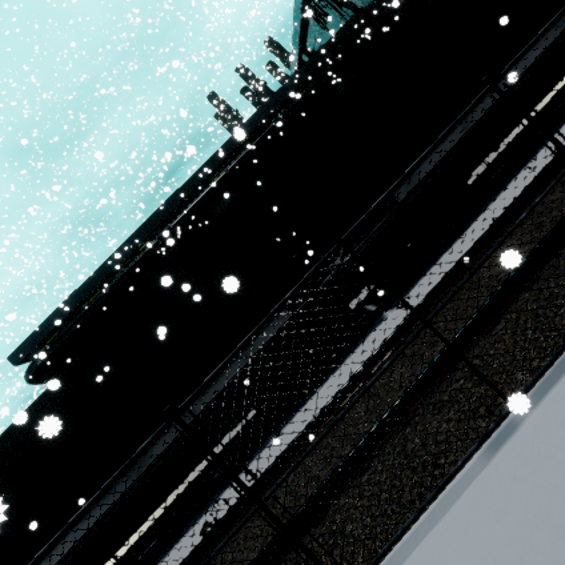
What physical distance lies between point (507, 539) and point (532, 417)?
3.39ft

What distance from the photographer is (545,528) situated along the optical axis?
2882 millimetres

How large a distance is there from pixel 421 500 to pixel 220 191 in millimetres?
23273

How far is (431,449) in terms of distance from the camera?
438cm

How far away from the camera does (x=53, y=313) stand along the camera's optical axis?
26.1 m

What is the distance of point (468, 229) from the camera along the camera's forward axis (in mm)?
8869

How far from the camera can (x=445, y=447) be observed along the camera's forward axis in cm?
425

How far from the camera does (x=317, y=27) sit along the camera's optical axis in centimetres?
3199

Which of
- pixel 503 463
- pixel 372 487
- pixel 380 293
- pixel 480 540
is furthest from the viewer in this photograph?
pixel 380 293

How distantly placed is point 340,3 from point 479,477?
30587 millimetres

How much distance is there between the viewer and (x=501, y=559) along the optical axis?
300cm

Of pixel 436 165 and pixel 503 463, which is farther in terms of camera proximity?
pixel 436 165

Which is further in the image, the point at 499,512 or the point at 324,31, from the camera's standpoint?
the point at 324,31

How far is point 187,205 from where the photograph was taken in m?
26.7

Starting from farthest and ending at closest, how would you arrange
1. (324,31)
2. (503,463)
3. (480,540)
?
(324,31), (503,463), (480,540)

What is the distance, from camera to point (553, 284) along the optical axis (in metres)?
4.64

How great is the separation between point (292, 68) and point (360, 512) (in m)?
41.5

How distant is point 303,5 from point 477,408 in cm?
3306

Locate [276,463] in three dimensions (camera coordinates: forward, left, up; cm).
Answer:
(717, 9, -282)

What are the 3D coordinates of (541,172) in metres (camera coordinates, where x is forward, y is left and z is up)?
(7.12, -4.45, 1.92)

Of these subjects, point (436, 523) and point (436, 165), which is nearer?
point (436, 523)

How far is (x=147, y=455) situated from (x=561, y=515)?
8.02 meters

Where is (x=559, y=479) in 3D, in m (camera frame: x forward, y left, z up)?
(3.04, -1.87, -1.30)
